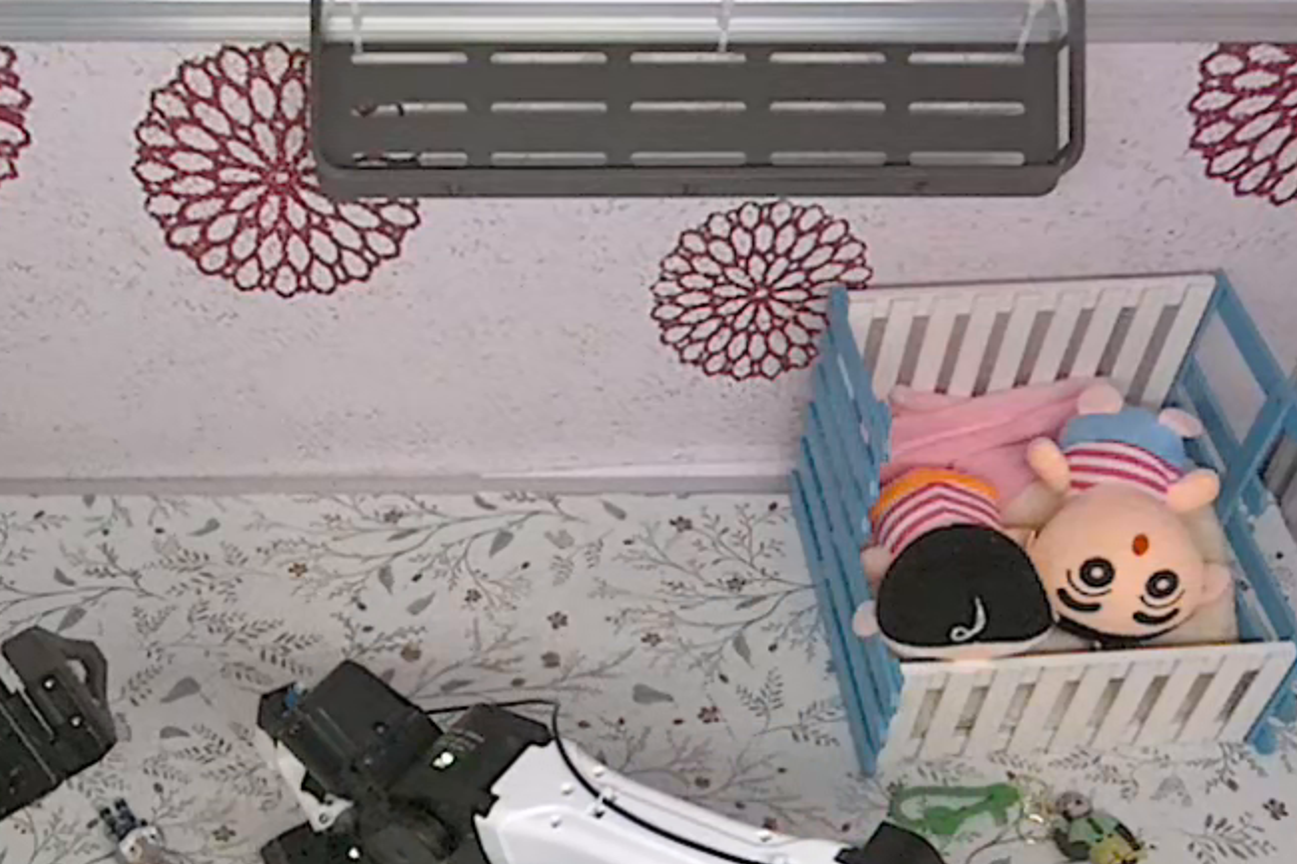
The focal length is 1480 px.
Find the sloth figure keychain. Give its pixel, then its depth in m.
(1084, 831), 1.014 m
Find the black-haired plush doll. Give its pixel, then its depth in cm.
(954, 583), 101.9 cm
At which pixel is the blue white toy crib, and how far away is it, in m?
(1188, 340), 1.125 m
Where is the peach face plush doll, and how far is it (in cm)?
(1126, 551), 100.2 cm
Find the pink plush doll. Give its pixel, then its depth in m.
(958, 457), 1.140 m
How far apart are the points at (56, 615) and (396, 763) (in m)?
0.488
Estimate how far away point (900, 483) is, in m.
1.077
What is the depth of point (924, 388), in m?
1.132
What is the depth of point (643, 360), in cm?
120.5
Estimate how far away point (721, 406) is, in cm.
123.9
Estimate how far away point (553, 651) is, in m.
1.134
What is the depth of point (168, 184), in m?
1.073
